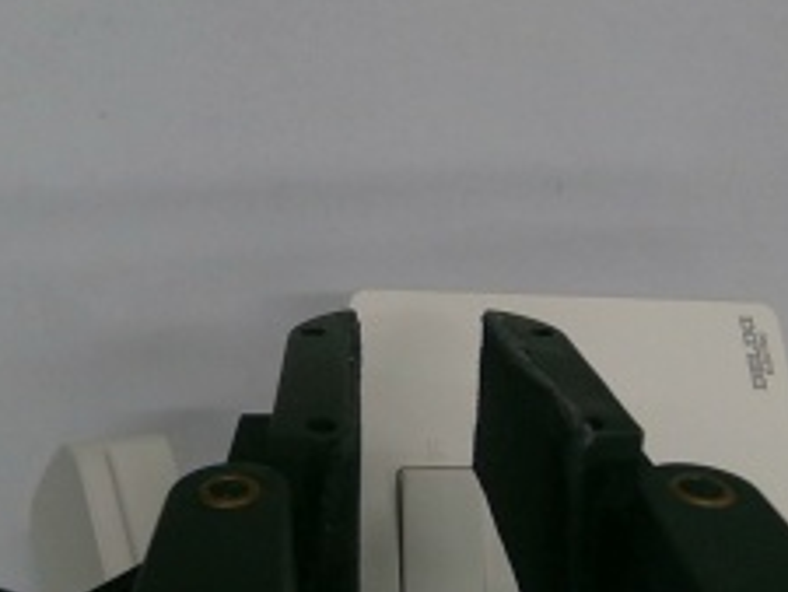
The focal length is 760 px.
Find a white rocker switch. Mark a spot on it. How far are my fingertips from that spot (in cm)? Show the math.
Where the fingertips would meet: at (435, 385), depth ≈ 11.2 cm
White rocker switch: at (443, 502), depth ≈ 12.8 cm
Ahead = object depth − fingertip depth = 12.8 − 11.2 = 1.6 cm
Right of the fingertips ≈ 0.3 cm
Down from the fingertips ≈ 2.0 cm
Distance = √(ahead² + right² + down²) = √(1.6² + 0.3² + 2.0²) = 2.6 cm
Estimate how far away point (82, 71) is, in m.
0.178
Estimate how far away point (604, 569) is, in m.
0.080
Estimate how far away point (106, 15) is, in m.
0.184
